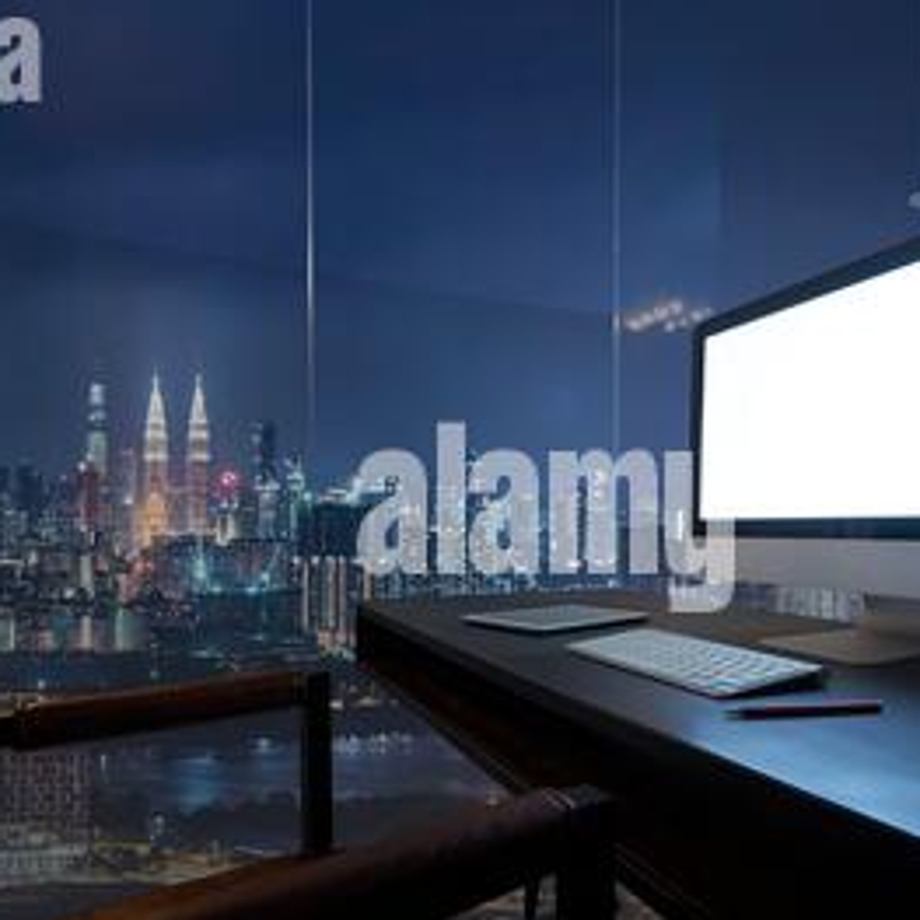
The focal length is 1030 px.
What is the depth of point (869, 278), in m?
1.157
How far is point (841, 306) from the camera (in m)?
1.198
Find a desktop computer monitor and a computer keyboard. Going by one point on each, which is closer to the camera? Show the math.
Desktop computer monitor: at (904, 428), depth: about 110.1 cm
Computer keyboard: at (697, 662), depth: about 97.6 cm
Comparison: 97.6 < 110.1
Closer to the camera: computer keyboard
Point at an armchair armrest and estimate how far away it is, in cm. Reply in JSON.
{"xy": [145, 722], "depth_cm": 105.6}
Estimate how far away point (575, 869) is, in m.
0.686
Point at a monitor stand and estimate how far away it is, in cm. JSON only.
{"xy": [883, 634], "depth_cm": 124.2}
